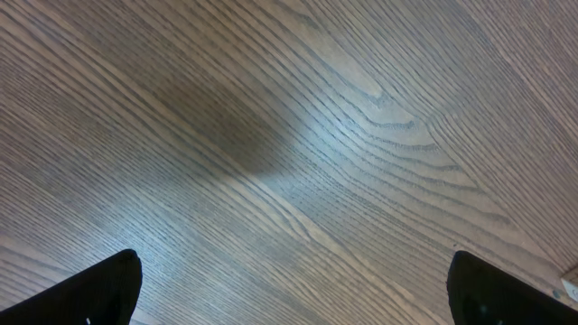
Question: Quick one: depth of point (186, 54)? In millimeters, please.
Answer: Around 214 millimeters.

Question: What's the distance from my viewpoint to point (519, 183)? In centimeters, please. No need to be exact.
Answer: Around 27 centimeters.

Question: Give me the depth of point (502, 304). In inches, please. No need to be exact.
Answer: It's about 3 inches away.

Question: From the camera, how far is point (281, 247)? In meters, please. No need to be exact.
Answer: Close to 0.26 meters.

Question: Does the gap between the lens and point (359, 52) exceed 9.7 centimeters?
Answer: yes

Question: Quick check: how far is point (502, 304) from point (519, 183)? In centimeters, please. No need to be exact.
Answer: It's about 26 centimeters.

